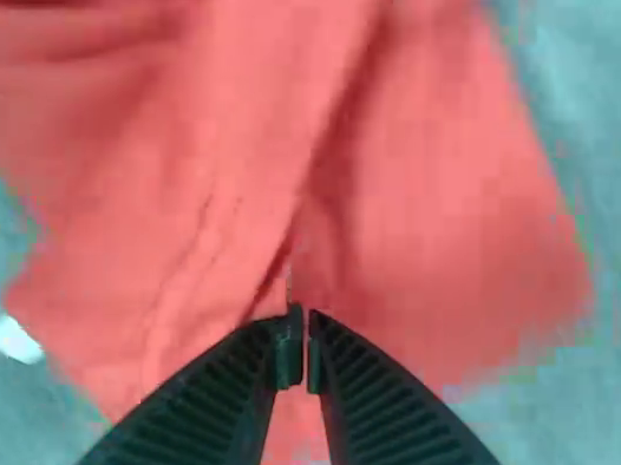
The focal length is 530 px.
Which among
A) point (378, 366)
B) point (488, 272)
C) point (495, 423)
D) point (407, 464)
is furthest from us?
point (495, 423)

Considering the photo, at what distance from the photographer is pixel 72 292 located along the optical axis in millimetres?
166

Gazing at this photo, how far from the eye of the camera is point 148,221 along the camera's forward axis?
0.159 meters

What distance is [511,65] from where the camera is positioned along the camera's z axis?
0.151 metres

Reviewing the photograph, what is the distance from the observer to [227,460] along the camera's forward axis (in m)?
0.084

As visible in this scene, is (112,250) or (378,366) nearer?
(378,366)

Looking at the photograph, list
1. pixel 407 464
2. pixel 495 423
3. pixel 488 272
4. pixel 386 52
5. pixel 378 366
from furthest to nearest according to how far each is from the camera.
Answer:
pixel 495 423 > pixel 488 272 > pixel 386 52 > pixel 378 366 > pixel 407 464

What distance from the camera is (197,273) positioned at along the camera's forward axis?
159 mm

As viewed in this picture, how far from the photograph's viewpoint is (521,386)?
18.5 cm

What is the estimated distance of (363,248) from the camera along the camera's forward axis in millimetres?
160

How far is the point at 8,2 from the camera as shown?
0.458 feet

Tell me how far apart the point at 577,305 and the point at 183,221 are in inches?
5.15

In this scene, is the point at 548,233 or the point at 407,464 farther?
the point at 548,233

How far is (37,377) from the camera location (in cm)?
18.8

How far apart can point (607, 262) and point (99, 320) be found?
16.2 centimetres

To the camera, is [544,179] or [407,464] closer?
[407,464]

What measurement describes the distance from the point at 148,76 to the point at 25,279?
75 mm

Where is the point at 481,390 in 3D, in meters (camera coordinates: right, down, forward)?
(0.060, 0.055, 0.183)

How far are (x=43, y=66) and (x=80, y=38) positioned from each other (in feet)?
0.042

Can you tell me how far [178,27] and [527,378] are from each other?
158 millimetres

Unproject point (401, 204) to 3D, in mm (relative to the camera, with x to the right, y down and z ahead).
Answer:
(27, -8, 156)

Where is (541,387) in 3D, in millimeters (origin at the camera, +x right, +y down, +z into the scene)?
(82, 55, 185)
